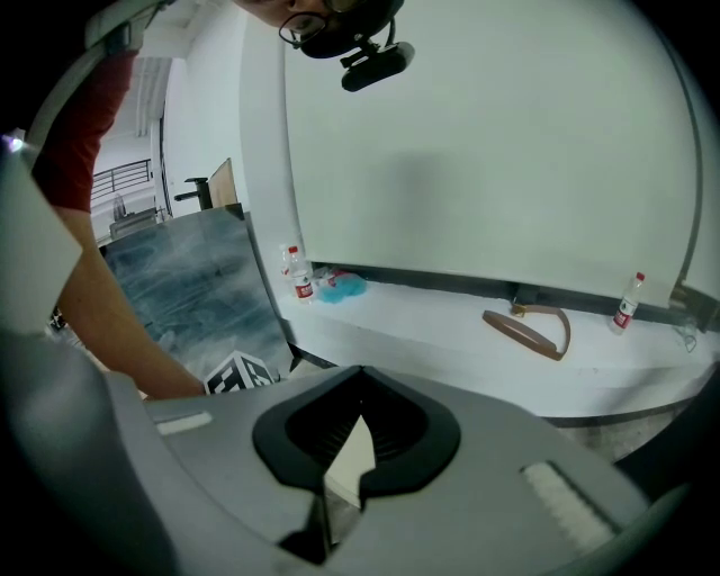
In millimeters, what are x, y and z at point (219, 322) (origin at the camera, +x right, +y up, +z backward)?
(-473, -126, -460)

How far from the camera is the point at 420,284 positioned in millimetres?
667

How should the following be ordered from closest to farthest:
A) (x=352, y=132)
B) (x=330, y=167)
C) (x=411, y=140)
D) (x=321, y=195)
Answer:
(x=411, y=140) → (x=352, y=132) → (x=330, y=167) → (x=321, y=195)

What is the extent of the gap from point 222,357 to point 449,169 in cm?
91.1

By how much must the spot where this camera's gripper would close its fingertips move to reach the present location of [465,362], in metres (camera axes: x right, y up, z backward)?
(0.272, -0.150, -0.272)

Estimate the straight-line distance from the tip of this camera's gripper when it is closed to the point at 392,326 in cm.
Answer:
40.0

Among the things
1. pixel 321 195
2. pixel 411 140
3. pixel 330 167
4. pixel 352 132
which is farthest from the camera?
pixel 321 195

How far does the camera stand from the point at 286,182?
59.8cm

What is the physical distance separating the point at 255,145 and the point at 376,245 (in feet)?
1.90

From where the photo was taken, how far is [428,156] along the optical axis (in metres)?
0.38

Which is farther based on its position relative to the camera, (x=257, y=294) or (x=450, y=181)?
(x=257, y=294)

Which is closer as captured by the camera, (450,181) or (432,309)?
(450,181)

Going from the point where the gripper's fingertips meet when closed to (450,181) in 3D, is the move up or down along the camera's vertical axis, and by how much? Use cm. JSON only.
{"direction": "up", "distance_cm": 32.8}

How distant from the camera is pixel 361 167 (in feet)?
1.55

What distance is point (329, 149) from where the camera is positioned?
1.594 ft

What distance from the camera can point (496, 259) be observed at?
1.354ft

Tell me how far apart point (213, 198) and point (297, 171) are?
460mm

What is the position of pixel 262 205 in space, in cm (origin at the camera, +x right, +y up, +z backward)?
(-36.9, 29.2, -54.3)

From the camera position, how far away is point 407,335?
17.64 inches

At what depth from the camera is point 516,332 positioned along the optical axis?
1.169 feet

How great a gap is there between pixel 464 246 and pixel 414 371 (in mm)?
403

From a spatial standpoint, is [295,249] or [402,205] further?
[295,249]

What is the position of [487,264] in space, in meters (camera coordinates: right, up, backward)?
(0.366, 0.057, -0.432)

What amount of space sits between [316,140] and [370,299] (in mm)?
620

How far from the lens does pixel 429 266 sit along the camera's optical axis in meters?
0.52

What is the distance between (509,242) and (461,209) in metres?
0.16

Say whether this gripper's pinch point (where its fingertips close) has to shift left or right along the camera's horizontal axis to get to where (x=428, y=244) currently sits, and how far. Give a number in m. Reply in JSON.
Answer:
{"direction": "right", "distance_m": 0.206}
